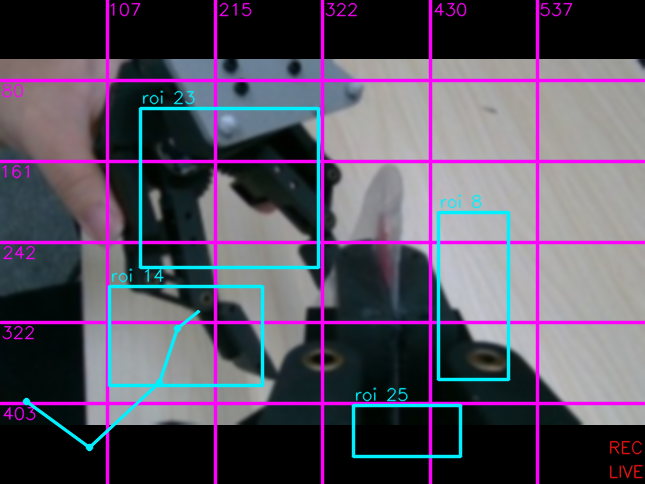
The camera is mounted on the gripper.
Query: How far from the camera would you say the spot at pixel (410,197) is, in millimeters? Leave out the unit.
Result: 420
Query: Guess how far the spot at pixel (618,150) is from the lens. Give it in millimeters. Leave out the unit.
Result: 478
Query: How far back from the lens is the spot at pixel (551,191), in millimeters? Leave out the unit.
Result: 442
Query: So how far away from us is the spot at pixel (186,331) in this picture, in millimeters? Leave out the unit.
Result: 342
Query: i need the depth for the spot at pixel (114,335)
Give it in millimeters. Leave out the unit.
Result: 335
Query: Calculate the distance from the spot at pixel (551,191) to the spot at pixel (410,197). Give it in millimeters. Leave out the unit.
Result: 134
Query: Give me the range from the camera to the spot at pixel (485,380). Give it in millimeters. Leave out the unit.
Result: 66
